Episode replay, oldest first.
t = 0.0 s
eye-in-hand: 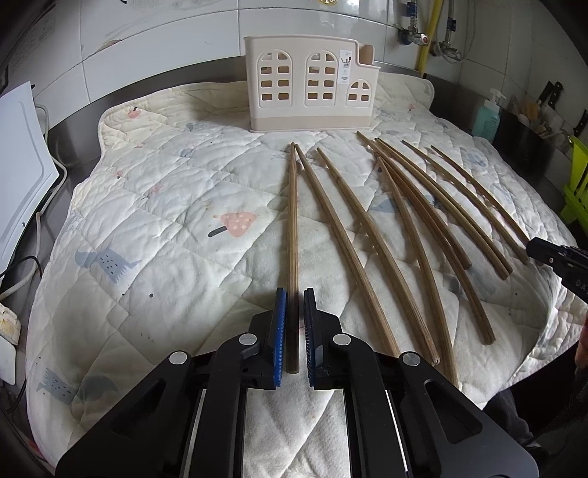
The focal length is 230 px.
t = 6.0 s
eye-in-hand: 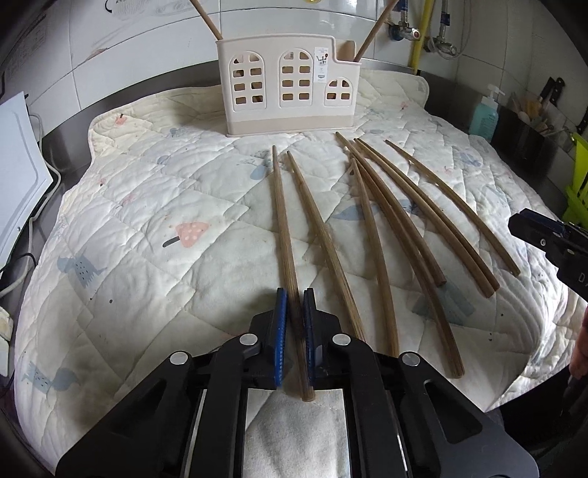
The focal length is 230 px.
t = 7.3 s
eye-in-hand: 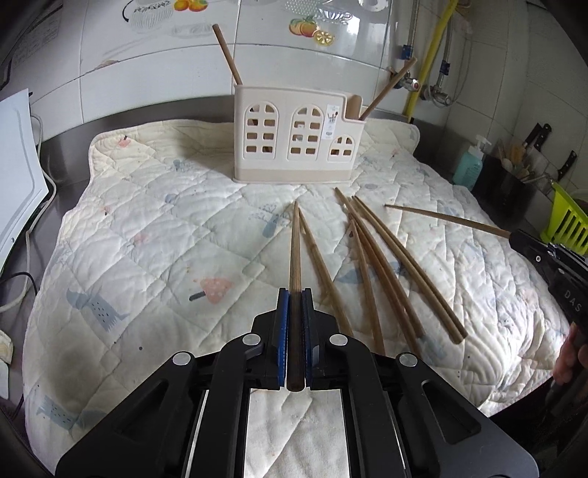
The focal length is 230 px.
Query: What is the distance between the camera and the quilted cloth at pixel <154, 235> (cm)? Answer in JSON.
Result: {"estimate_cm": 21.7}
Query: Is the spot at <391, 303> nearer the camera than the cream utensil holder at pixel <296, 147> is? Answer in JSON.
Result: {"estimate": true}
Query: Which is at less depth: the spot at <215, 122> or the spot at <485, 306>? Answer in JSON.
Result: {"estimate": "spot at <485, 306>"}
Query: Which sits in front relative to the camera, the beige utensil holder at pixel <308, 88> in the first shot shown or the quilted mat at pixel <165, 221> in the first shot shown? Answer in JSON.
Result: {"estimate": "quilted mat"}
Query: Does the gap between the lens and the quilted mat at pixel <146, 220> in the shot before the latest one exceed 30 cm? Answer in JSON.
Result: {"estimate": false}
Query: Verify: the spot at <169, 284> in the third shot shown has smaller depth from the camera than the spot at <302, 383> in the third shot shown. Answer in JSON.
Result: {"estimate": false}
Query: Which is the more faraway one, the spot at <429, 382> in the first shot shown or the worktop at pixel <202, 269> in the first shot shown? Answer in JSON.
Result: {"estimate": "worktop at pixel <202, 269> in the first shot shown"}
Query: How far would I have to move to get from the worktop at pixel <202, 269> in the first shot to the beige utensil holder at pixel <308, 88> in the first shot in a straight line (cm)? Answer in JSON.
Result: {"estimate_cm": 26.3}
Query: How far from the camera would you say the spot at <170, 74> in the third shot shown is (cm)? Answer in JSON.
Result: {"estimate_cm": 29.1}
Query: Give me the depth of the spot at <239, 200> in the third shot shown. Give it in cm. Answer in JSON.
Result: {"estimate_cm": 28.5}
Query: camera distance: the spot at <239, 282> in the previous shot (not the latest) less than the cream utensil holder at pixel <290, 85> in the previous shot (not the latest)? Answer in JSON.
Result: {"estimate": true}
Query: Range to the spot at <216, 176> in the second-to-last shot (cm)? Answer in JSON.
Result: {"estimate_cm": 21.4}
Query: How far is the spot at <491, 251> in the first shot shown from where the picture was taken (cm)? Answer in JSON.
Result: {"estimate_cm": 14.7}
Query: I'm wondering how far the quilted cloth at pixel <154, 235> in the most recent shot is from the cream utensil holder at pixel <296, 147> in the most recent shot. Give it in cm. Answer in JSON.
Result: {"estimate_cm": 21.8}
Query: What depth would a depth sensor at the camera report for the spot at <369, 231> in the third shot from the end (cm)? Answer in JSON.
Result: {"estimate_cm": 16.3}
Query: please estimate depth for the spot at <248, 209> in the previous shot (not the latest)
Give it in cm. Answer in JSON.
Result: {"estimate_cm": 18.0}
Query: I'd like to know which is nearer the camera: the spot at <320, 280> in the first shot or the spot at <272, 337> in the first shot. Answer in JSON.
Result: {"estimate": "spot at <272, 337> in the first shot"}
